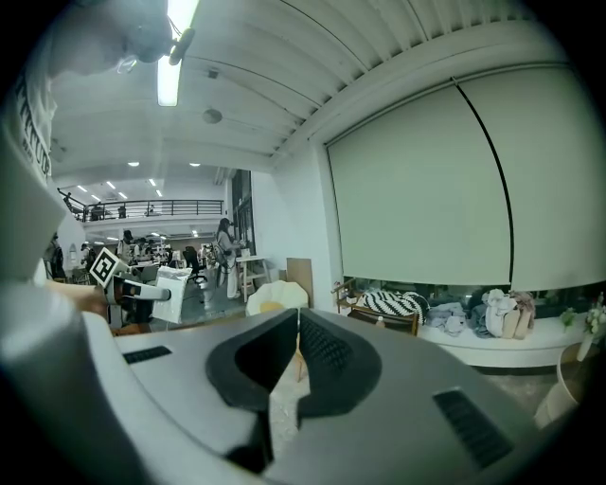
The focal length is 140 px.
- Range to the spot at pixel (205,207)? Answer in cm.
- Somewhere near 610.2 cm.
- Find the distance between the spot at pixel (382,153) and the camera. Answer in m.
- Close to 1.262 m.
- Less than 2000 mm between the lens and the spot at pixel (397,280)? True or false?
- True.
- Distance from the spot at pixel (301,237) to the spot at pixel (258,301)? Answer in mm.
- Around 1166 mm.
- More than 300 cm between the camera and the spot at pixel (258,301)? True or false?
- False.
